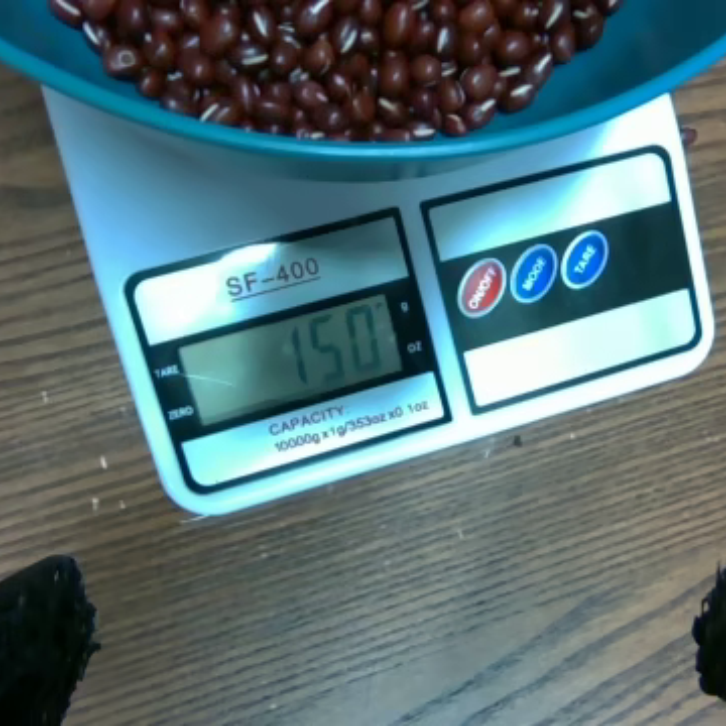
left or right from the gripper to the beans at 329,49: Left.
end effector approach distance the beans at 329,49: 0.070 metres.
